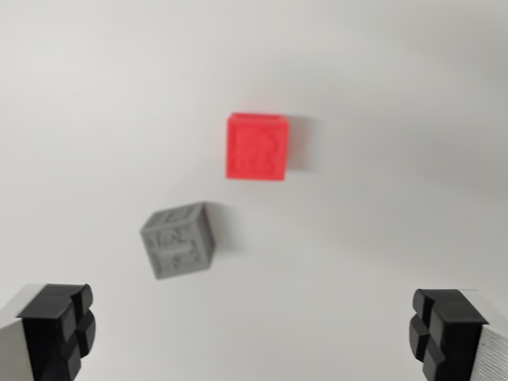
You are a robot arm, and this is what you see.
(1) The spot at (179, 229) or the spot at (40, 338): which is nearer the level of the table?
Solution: The spot at (179, 229)
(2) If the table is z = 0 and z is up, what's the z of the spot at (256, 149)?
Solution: 51 millimetres
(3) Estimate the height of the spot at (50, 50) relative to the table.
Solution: 0 millimetres
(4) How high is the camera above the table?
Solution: 405 millimetres
